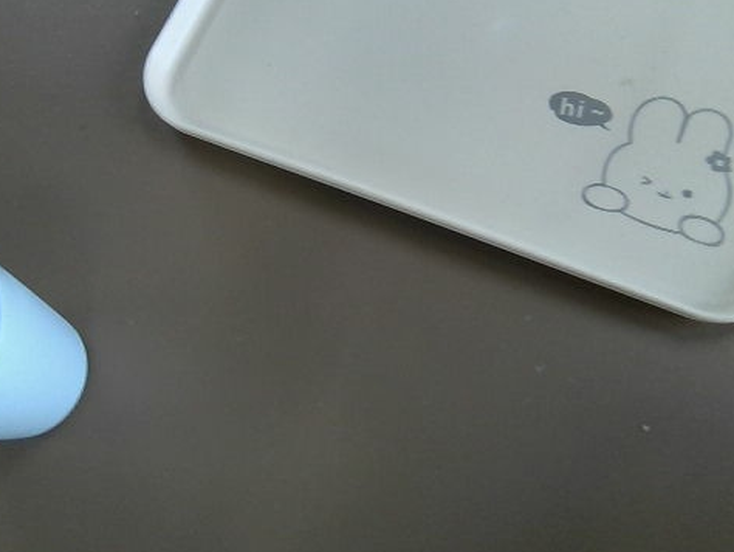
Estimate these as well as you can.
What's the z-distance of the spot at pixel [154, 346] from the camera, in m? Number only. 0.321
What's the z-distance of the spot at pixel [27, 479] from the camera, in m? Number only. 0.308
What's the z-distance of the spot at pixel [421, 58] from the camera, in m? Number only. 0.349
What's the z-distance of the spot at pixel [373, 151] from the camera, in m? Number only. 0.337
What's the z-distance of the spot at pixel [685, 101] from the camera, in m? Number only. 0.327
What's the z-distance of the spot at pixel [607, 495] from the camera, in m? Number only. 0.281
